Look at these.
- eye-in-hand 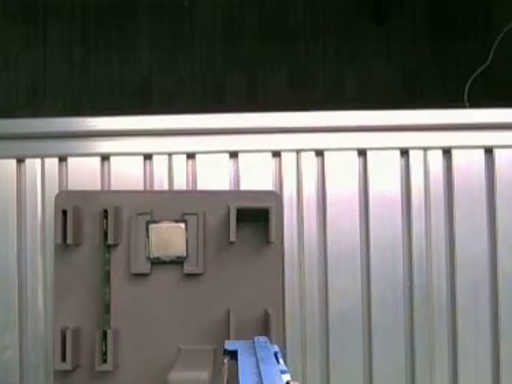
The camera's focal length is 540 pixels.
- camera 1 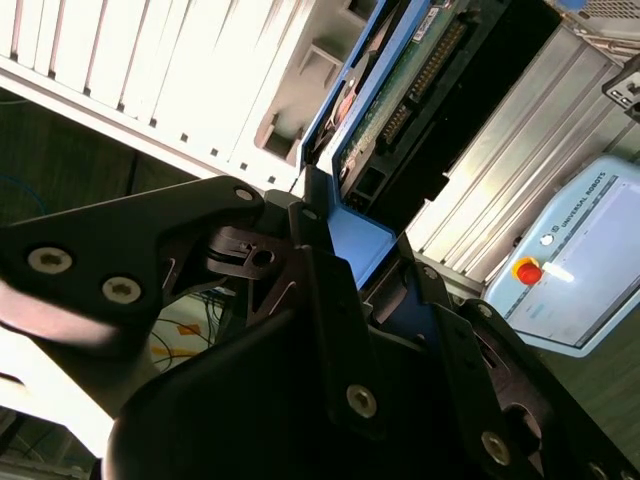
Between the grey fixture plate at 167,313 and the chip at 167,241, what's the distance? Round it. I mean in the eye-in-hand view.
0.07 metres.
